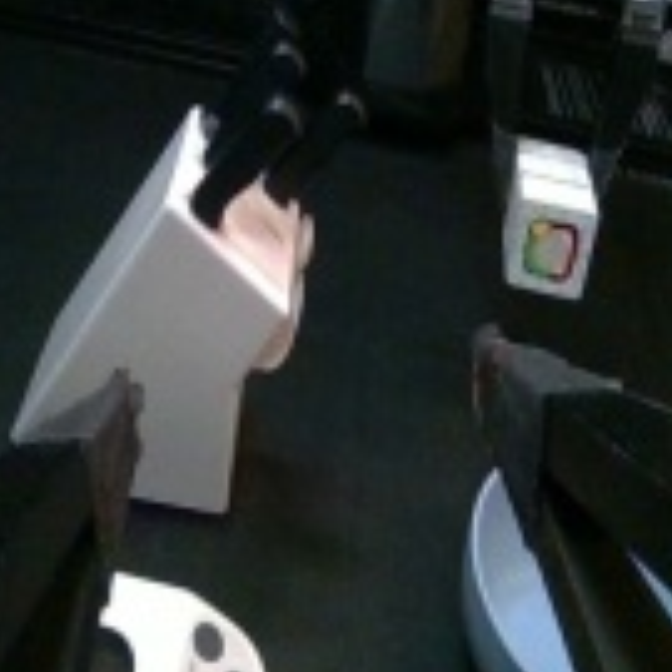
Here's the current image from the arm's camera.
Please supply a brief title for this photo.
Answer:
Gripper Before a White Knife Block
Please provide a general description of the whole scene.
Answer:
A white knife block holding black-handled knives stands on a dark surface, with a small white box bearing a colourful outline to its right. Part of a pale blue, rounded, bowl-like object is visible at the lower right, and part of a white object with a dark round spot appears at the lower left. Two dark gripper fingers extend into view from the left and right sides.
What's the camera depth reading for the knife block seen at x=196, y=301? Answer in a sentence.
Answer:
The camera is 353 millimetres from the knife block seen at x=196, y=301.
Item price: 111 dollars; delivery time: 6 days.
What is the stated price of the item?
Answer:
The stated price of the item is 111 dollars.
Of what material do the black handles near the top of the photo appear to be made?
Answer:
The black handles appear to be made of plastic.
